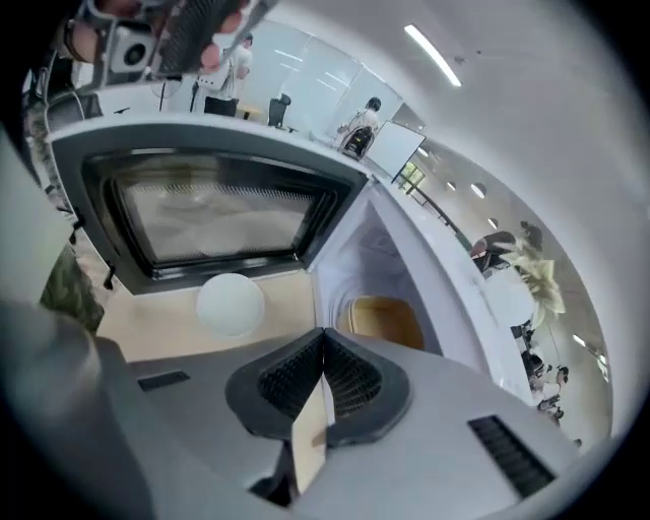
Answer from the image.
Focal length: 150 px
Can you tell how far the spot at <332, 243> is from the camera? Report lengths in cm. It's 32.7 centimetres away.
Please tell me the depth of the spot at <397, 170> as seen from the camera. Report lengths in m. Depth: 2.340 metres.
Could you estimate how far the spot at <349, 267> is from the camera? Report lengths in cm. 40.2 centimetres or so.
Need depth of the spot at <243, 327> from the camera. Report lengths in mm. It's 231 millimetres away.
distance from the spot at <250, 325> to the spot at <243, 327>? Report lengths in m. The distance is about 0.013 metres.
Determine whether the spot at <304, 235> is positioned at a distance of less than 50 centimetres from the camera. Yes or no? Yes.
